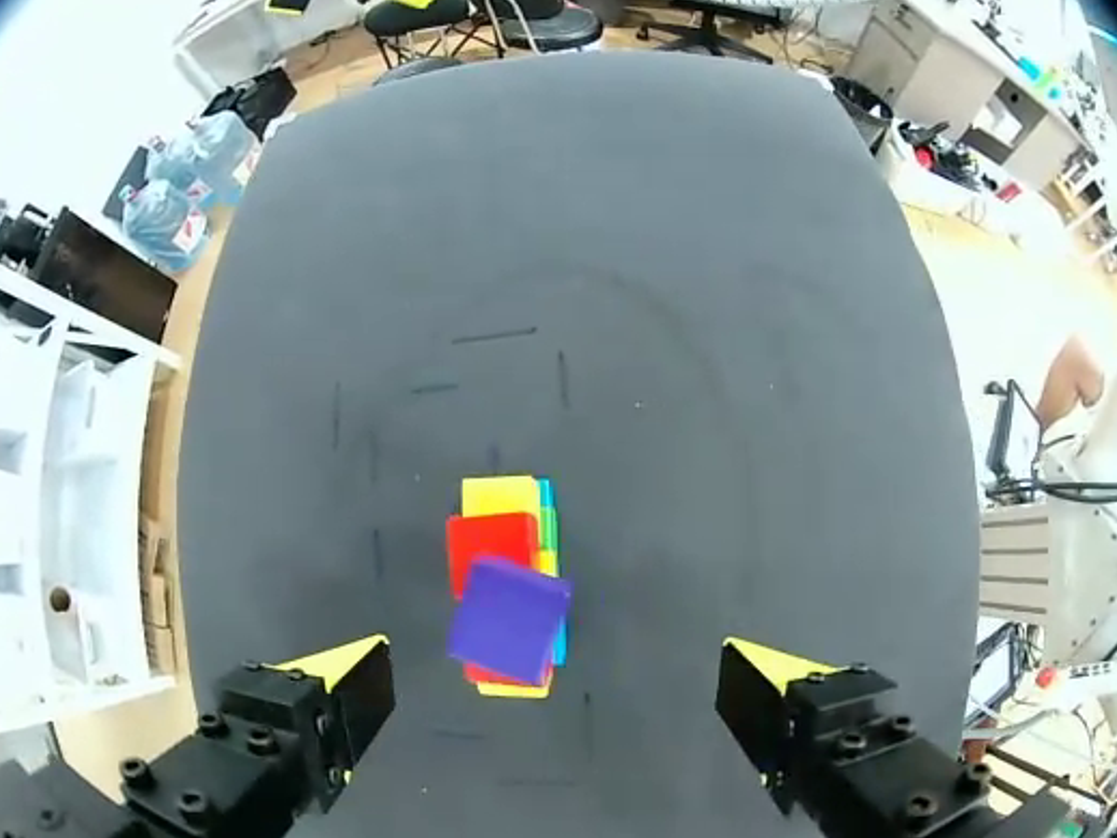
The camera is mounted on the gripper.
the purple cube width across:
33 mm.
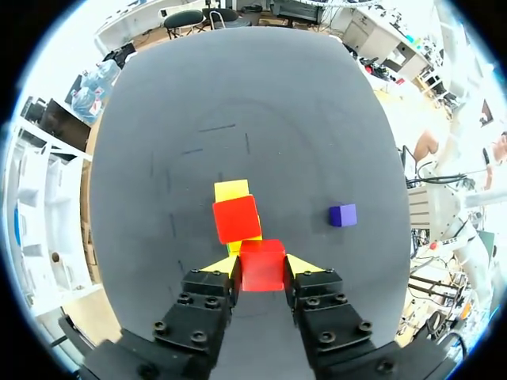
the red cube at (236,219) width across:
29 mm.
